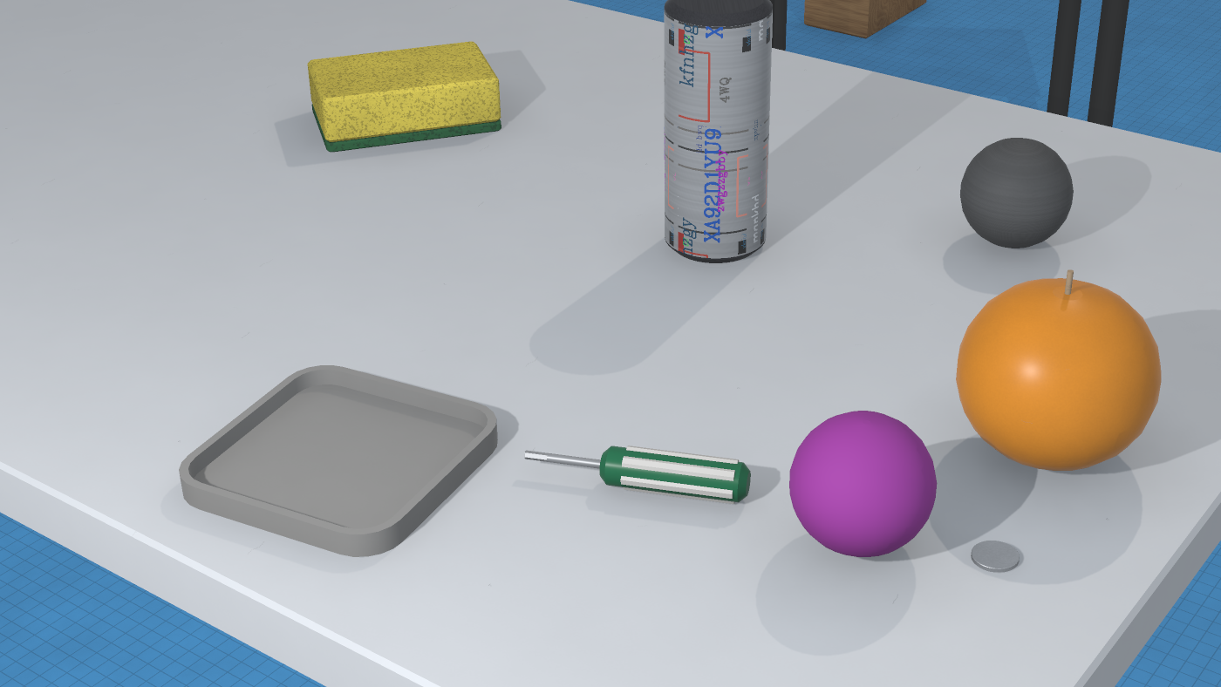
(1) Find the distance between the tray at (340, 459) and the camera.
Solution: 0.756 meters
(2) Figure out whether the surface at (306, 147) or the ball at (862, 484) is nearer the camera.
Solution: The ball at (862, 484)
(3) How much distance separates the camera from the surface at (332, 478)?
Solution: 0.744 meters
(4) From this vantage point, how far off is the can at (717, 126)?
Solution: 0.870 meters
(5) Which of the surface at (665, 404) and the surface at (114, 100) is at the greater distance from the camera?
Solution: The surface at (114, 100)
